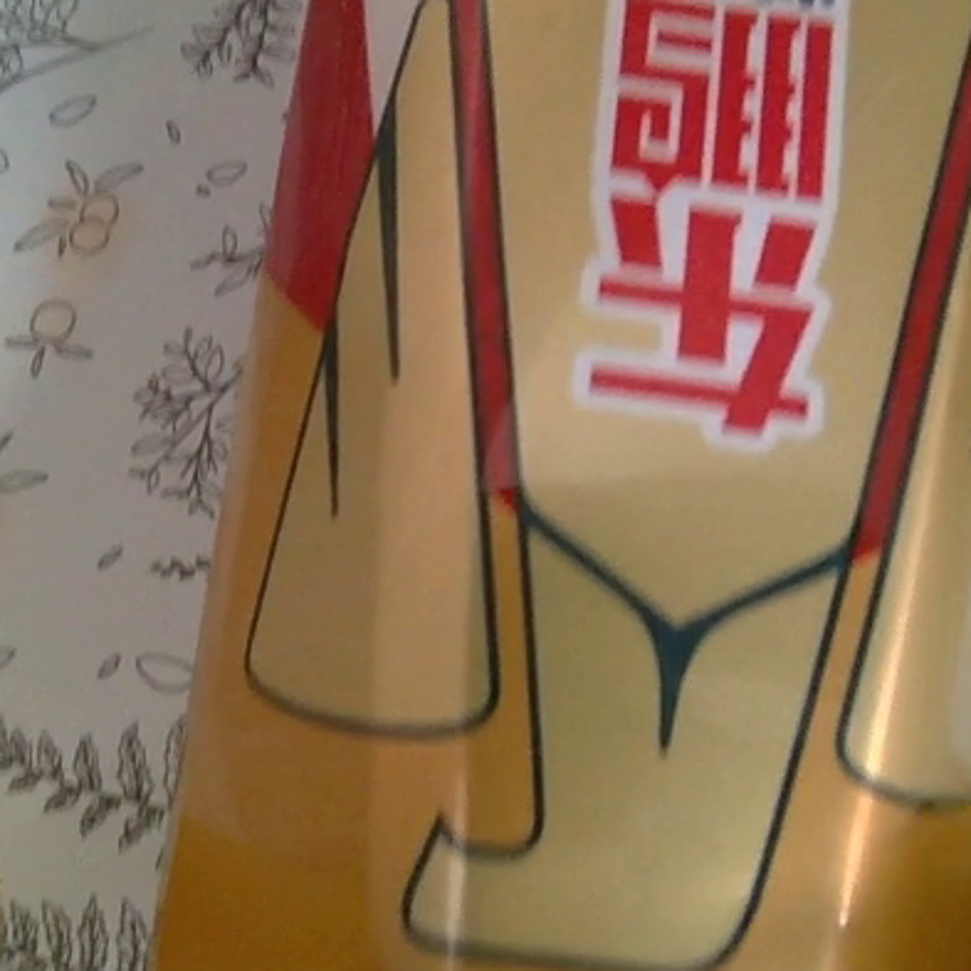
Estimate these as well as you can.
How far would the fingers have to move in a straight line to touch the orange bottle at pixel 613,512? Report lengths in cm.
5.0 centimeters from the fingertips.
